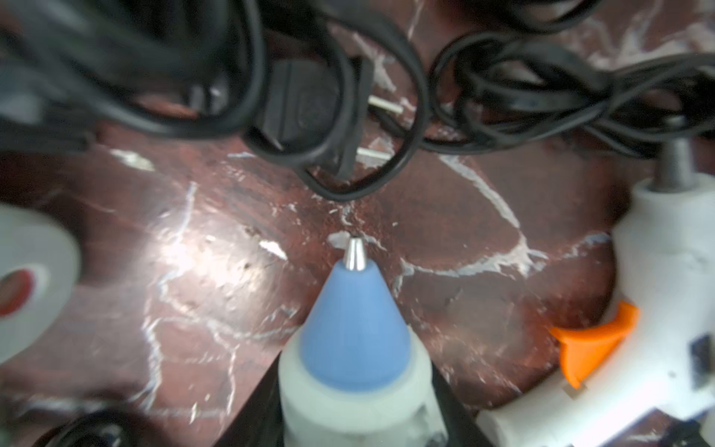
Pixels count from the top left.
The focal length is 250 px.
**Between the point at (x=568, y=181) and the point at (x=395, y=391), which is nearer the lens?
a: the point at (x=568, y=181)
b: the point at (x=395, y=391)**
b: the point at (x=395, y=391)

**Which one is farther, camera-wise: the point at (x=567, y=368) or the point at (x=618, y=121)?
a: the point at (x=567, y=368)
b: the point at (x=618, y=121)**
a: the point at (x=567, y=368)

**Tell me how far into the scene the point at (x=639, y=183) sits, measured from the camera.
a: 5.8 centimetres
b: 9.6 centimetres
c: 26.6 centimetres
d: 16.0 centimetres**
b: 9.6 centimetres

**How far does the camera sit from the point at (x=210, y=190)?
a: 18.6 centimetres
b: 8.5 centimetres
c: 3.9 centimetres
d: 1.8 centimetres**
b: 8.5 centimetres

**What's the range from the camera to the point at (x=250, y=255)?
a: 9.2 centimetres
b: 1.7 centimetres
c: 3.0 centimetres
d: 5.3 centimetres**
a: 9.2 centimetres

**How far apart, point to point, are the point at (x=618, y=121) and the point at (x=210, y=190)?
a: 13.9 centimetres
b: 56.8 centimetres
c: 35.6 centimetres
d: 22.3 centimetres**
a: 13.9 centimetres

